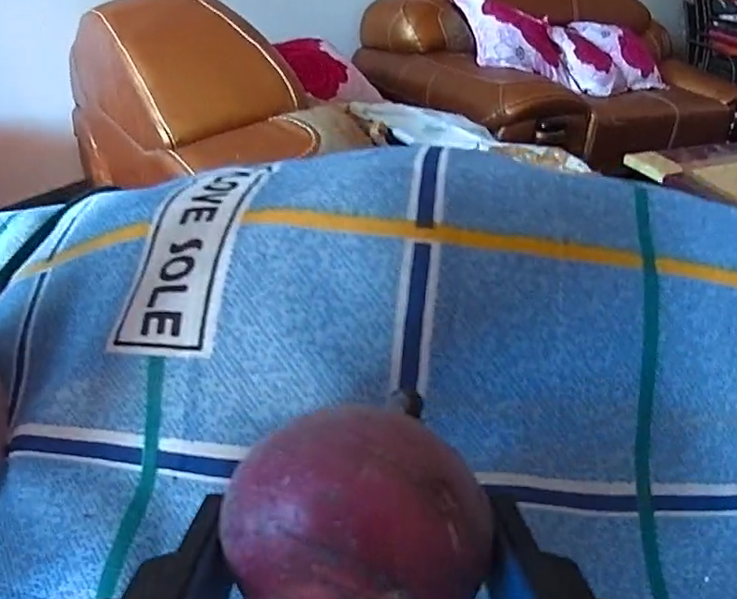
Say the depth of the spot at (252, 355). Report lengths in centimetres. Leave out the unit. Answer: 16.5
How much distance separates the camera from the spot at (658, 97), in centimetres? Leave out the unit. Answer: 232.5
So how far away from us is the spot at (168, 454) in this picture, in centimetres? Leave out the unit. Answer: 15.8
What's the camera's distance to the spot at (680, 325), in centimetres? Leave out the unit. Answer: 17.1
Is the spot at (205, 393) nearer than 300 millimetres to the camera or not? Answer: yes
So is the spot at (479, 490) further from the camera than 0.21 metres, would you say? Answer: no
